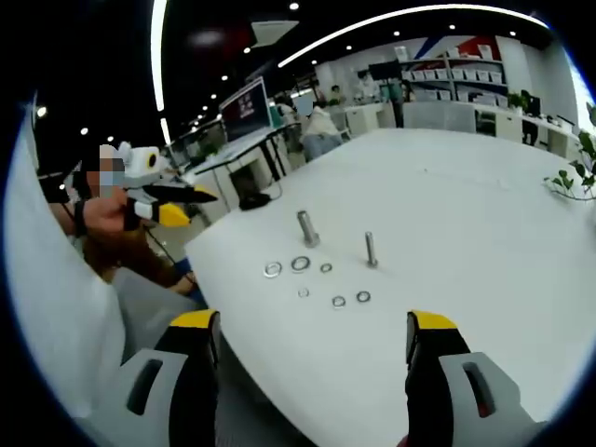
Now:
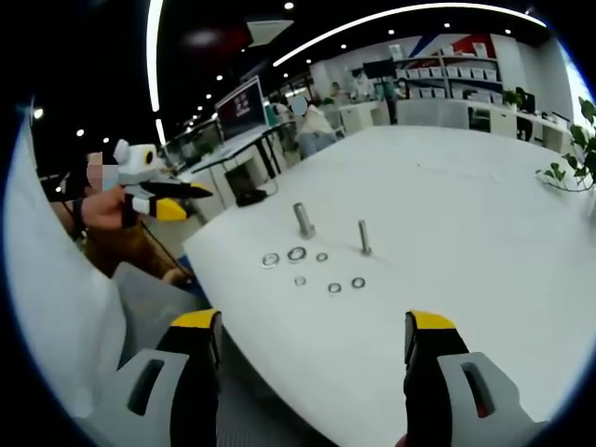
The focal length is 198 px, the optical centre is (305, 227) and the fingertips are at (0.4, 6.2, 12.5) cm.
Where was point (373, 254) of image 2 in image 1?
[379, 266]
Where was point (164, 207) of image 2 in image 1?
[167, 212]
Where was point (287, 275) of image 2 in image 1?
[290, 285]
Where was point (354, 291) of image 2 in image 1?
[359, 304]
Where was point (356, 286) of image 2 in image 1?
[361, 300]
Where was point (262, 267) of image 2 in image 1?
[264, 276]
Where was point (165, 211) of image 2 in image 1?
[168, 217]
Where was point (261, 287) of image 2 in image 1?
[263, 296]
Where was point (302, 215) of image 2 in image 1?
[306, 223]
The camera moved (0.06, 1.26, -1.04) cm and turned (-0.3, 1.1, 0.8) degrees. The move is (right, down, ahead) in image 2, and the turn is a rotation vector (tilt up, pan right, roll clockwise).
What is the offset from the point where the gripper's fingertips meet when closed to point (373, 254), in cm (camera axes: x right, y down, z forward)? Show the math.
Same point in image 1: (379, 266)
Lens distortion: small
Without the rotation = (379, 266) rotated by (0.3, -1.1, -0.8) degrees = (375, 264)
Parallax in y = 264 - 254 = 10 px
Pixels from centre = 264 - 227 = 37 px
Depth = (focal length × move down - pixels from centre × move ahead) / parallax = (198 × 1.26 - 37 × (-1.04)) / 10 = (249.48 - (-38.48)) / 10 = 287.96 / 10 = 28.8 cm
Right of the camera ≈ 10.4 cm
Down from the camera ≈ 4.1 cm
From the fingertips = (right, down, depth) - fingertips = (10.4, 4.1, 28.8) - (0.4, 6.2, 12.5) = (10.0, -2.1, 16.3) cm
Would the fingertips close on that exact spot? no
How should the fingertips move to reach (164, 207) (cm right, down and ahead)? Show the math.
Same point in image 1: (167, 212)
Lens distortion: too large to triangulate
Estimated depth ≈ 22.1 cm
Right of the camera ≈ -19.4 cm
Down from the camera ≈ -2.8 cm
From the fingertips = (right, down, depth) - fingertips = (-19.4, -2.8, 22.1) - (0.4, 6.2, 12.5) = (-19.8, -9.0, 9.6) cm
Would the fingertips close on that exact spot? no
